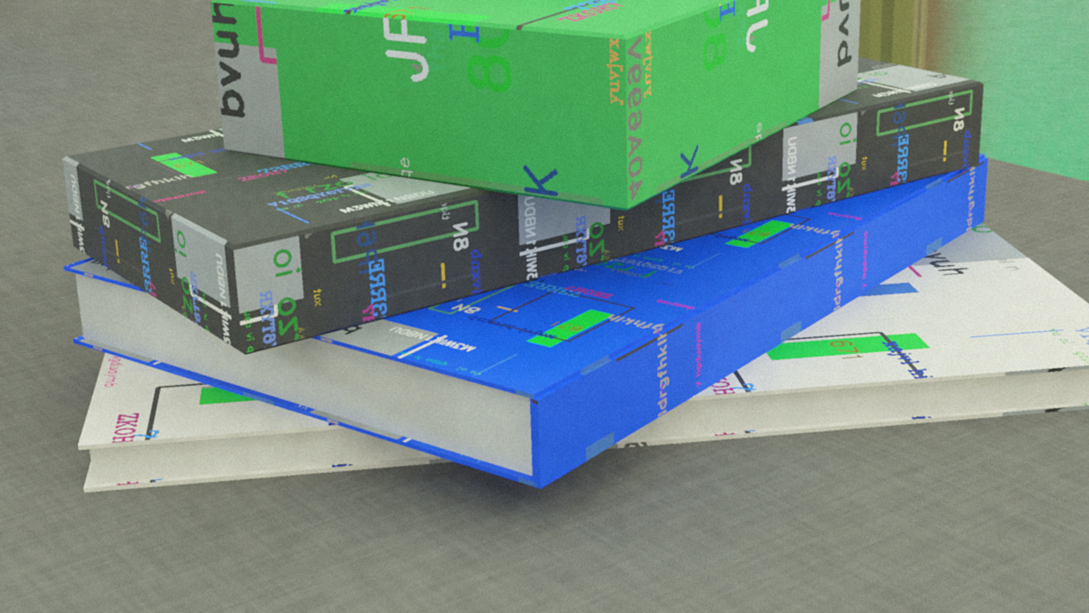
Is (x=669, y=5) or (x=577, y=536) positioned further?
(x=669, y=5)

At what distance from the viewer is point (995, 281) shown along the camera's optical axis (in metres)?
0.437

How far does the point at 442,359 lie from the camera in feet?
1.122

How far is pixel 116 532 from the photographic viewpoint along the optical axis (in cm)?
34.1

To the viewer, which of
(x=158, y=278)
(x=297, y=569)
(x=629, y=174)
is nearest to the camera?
(x=297, y=569)

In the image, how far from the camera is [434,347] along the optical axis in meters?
0.348

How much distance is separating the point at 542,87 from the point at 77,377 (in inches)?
5.81

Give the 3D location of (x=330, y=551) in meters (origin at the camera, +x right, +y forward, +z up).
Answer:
(-0.042, 0.331, -0.048)

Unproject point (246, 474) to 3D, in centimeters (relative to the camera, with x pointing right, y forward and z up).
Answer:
(-6.4, 36.3, -3.6)

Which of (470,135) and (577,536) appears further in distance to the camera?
(470,135)

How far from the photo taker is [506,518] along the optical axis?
342 mm

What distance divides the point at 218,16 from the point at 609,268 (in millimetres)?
109

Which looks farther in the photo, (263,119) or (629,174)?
(263,119)

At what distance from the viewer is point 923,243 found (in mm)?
454

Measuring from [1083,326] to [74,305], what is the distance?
0.882 ft

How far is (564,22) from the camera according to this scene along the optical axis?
1.167 ft

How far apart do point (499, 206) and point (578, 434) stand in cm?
6.3

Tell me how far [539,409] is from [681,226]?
0.323 ft

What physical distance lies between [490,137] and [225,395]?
0.083 meters

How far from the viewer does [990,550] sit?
0.324 metres

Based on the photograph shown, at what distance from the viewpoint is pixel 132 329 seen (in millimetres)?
400

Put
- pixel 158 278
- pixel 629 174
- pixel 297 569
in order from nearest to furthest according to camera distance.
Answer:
pixel 297 569 < pixel 629 174 < pixel 158 278

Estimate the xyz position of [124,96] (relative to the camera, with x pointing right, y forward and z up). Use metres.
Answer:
(-0.180, 0.723, 0.090)
